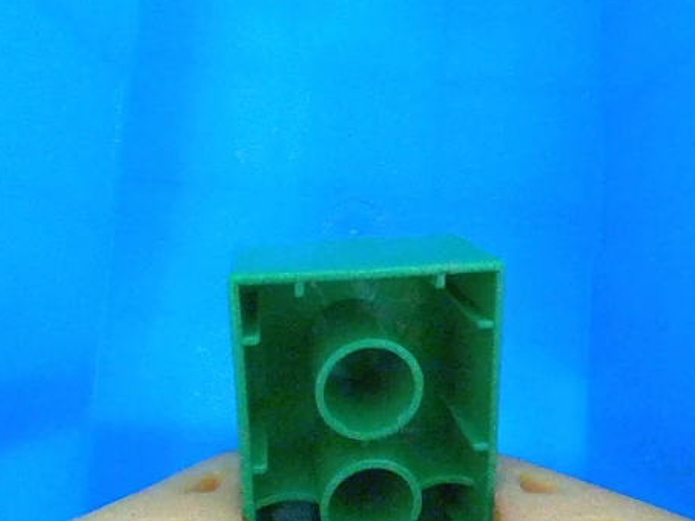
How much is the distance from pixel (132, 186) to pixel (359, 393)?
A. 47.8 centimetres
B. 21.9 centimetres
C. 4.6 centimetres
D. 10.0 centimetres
D. 10.0 centimetres

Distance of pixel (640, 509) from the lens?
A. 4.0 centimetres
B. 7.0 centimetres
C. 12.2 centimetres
B. 7.0 centimetres

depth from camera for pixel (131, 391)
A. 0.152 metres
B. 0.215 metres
A. 0.152 metres

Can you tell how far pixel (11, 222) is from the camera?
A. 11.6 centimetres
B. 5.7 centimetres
A. 11.6 centimetres

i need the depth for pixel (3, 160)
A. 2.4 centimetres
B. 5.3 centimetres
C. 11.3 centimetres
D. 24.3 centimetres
C. 11.3 centimetres

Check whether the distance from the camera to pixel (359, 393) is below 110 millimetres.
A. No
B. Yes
B. Yes

